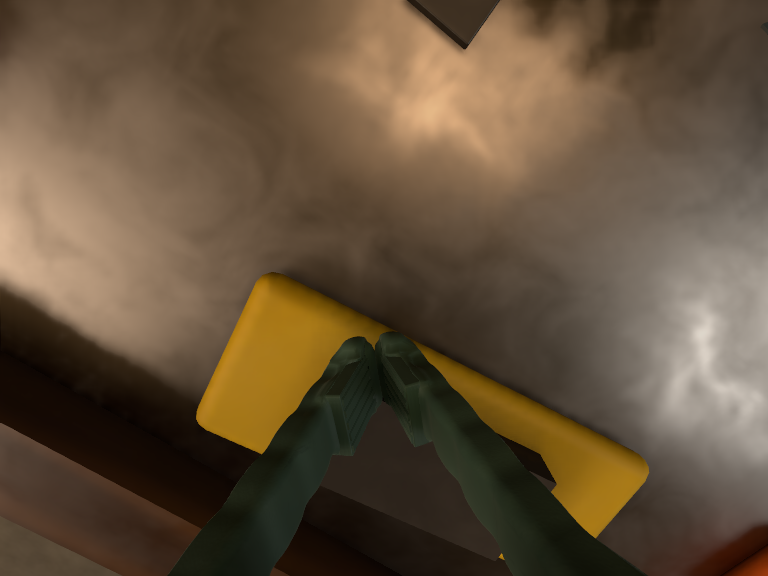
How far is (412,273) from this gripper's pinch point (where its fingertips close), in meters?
0.070

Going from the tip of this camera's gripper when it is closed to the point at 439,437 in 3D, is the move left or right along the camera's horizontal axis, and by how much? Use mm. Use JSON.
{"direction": "right", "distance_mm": 19}

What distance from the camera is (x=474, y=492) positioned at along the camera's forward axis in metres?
0.099

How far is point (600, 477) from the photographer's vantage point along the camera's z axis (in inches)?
9.35

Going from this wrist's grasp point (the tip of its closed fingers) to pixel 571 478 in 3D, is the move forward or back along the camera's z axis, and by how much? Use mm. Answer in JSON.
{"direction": "forward", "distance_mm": 64}

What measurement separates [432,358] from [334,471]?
8.1 cm

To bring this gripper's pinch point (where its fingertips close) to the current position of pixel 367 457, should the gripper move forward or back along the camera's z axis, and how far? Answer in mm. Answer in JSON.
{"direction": "forward", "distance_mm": 32}

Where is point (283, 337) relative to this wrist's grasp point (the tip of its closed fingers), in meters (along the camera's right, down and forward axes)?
(-0.053, -0.008, 0.039)

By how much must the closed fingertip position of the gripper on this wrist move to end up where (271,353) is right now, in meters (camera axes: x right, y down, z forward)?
(-0.060, 0.002, 0.042)

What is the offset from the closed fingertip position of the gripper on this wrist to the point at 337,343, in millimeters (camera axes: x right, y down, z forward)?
(-23, -4, 40)

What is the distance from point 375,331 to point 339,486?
8.6 cm

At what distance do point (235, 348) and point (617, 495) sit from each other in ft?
0.816

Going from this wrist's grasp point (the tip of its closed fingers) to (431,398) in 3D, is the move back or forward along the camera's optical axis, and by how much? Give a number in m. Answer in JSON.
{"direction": "back", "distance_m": 0.048}

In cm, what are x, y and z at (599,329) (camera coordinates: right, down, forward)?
(13.1, 2.5, 23.5)

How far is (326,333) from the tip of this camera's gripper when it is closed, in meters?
0.049

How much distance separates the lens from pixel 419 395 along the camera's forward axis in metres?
0.132

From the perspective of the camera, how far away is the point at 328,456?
13.0 cm

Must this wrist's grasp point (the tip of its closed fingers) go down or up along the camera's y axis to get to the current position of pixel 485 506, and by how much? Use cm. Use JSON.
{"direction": "down", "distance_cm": 1.9}

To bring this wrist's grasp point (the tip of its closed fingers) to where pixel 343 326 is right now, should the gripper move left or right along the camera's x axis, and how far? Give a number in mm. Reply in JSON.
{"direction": "left", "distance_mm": 20}

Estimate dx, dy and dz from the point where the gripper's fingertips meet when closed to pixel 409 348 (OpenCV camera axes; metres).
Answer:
(0.013, -0.011, -0.018)
